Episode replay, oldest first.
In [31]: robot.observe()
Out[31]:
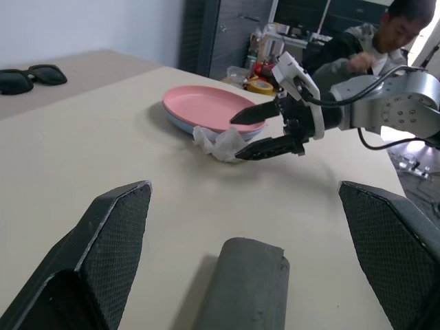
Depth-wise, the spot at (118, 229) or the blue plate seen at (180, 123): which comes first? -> The spot at (118, 229).
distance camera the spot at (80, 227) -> About 6.6 cm.
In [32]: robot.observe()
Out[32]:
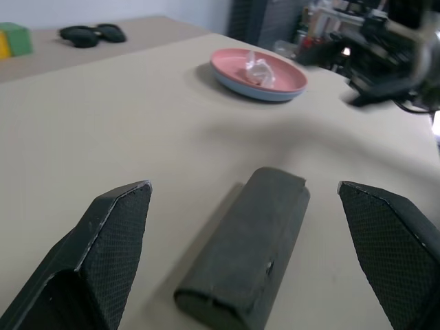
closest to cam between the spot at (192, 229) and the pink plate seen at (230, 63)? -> The spot at (192, 229).
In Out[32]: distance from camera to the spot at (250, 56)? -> About 54.5 cm.
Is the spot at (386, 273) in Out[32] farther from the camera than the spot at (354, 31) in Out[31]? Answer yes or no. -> No.
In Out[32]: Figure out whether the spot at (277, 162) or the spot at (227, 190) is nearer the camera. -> The spot at (227, 190).
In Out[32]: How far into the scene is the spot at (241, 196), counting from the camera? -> About 24.8 cm.
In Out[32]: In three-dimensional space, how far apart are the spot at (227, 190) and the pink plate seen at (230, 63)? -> About 35.7 cm.
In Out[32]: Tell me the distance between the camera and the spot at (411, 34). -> About 23.8 cm.
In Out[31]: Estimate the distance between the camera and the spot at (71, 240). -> About 6.2 cm.
